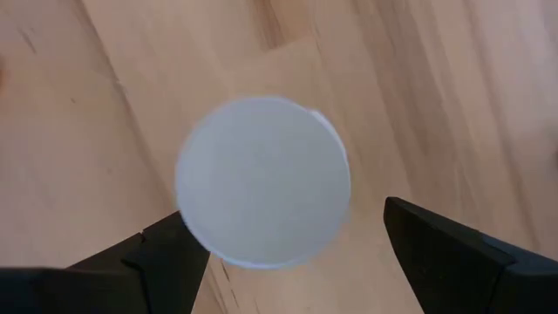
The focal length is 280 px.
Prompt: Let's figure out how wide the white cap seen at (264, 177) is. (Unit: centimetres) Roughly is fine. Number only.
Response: 4

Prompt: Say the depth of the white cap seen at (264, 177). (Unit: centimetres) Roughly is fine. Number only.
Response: 7

